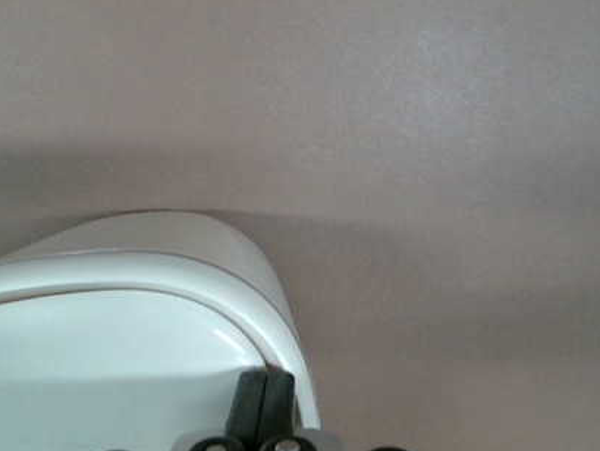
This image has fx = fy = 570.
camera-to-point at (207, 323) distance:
15.4 cm
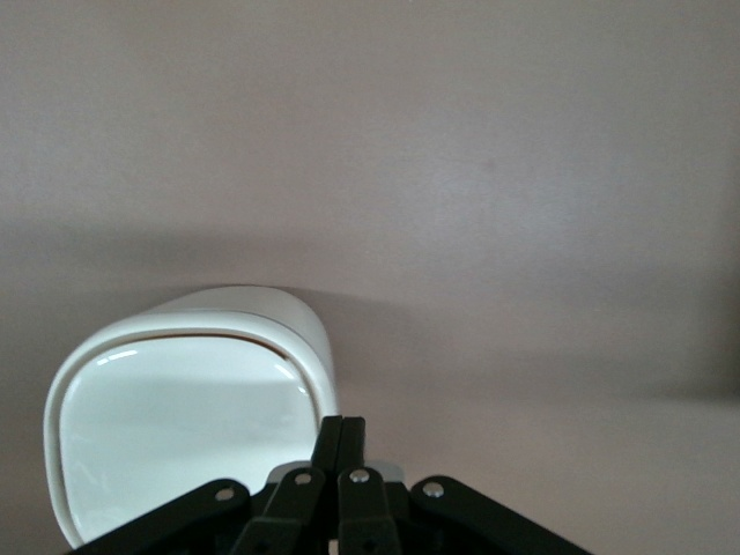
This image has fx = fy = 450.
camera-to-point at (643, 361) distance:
35.9 cm
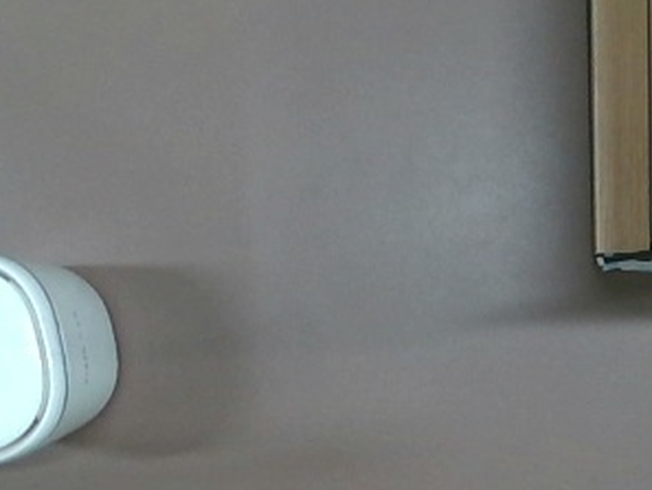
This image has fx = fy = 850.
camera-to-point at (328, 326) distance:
62.6 cm
